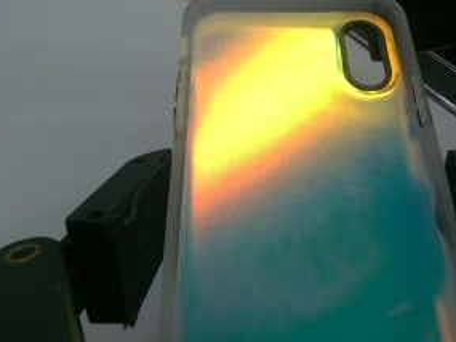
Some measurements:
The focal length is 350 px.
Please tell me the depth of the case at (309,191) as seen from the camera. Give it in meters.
around 0.08 meters
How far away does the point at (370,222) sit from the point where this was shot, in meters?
around 0.08 meters
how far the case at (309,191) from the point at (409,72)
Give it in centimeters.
around 4 centimeters
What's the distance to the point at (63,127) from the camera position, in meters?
around 0.20 meters
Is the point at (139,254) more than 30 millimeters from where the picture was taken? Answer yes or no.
yes
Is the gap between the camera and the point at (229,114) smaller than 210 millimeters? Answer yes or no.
yes
